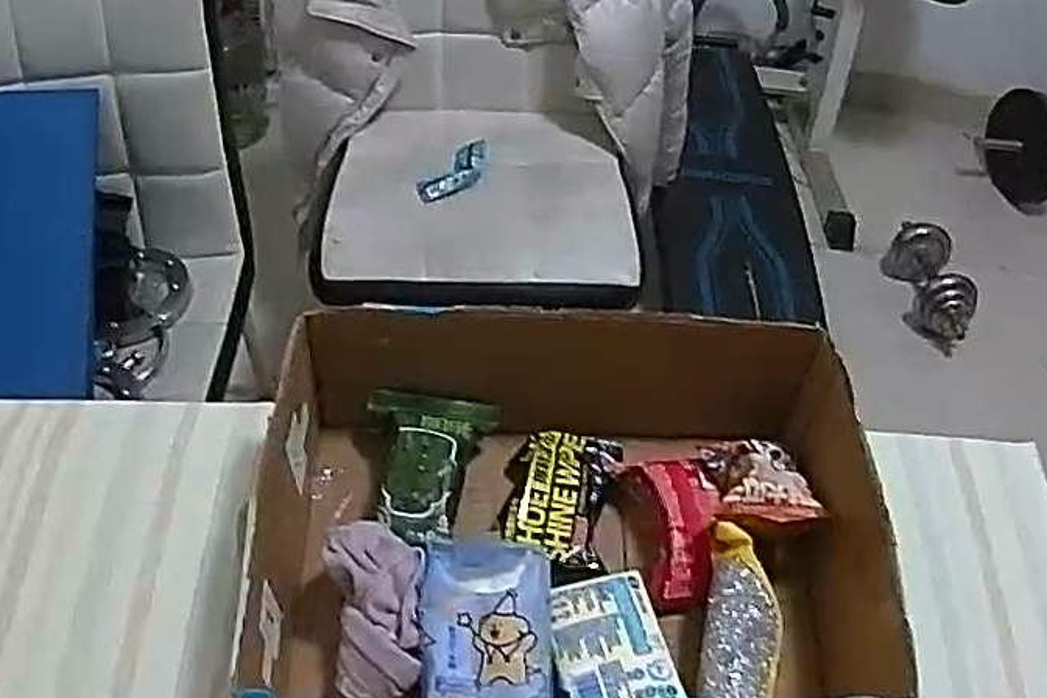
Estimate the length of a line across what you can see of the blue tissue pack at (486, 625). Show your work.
True size ≈ 6.7 cm
Edges: (421, 628), (551, 623)
Size in pixels = √((551 − 421)² + (628 − 623)²) = 130 px
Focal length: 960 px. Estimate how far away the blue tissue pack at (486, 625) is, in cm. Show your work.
Distance = focal length × true size / size in pixels = 960 × 6.7 / 130 = 49.5 cm
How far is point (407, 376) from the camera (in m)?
0.589
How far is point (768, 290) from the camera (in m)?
1.481
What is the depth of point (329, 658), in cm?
51.5
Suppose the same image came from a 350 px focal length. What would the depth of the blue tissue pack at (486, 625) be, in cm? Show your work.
Distance = focal length × true size / size in pixels = 350 × 6.7 / 130 = 18.0 cm
